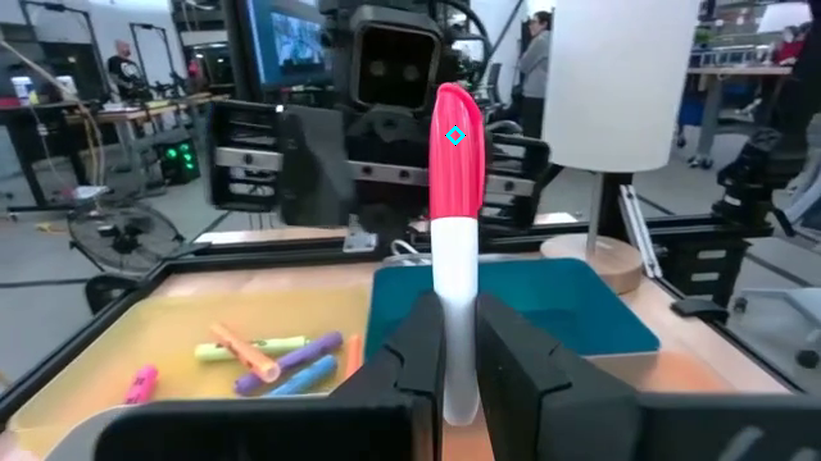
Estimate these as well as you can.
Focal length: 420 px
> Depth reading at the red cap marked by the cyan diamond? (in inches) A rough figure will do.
About 4 inches.
